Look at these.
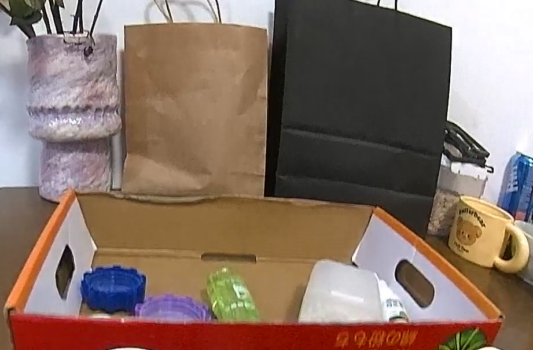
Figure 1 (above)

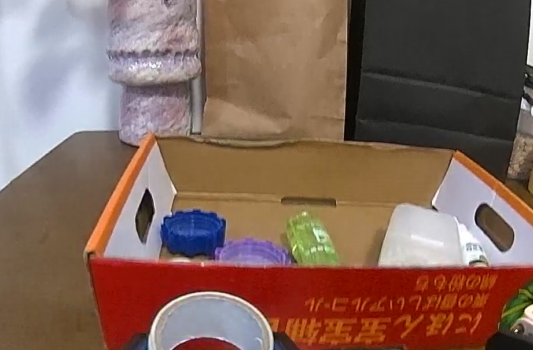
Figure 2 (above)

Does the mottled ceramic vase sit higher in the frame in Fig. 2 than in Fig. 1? yes
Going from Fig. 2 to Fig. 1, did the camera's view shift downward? no
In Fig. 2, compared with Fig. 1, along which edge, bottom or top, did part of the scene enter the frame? bottom
